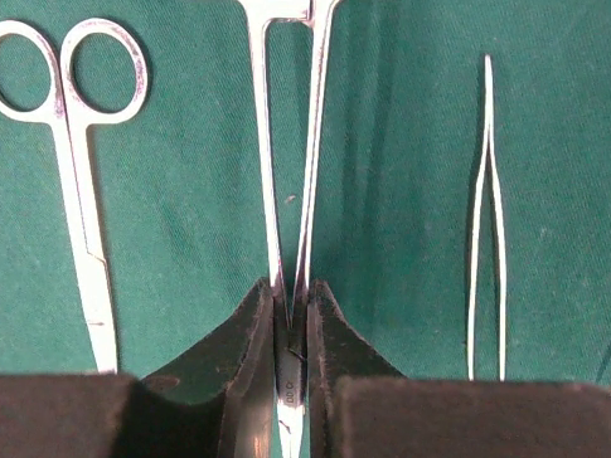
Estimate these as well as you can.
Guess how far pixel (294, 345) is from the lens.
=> ~14.2 centimeters
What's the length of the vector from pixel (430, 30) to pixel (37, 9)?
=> ~10.9 centimeters
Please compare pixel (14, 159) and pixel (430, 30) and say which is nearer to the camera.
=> pixel (430, 30)
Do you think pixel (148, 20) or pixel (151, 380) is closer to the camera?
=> pixel (151, 380)
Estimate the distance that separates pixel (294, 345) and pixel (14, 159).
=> ~10.5 centimeters
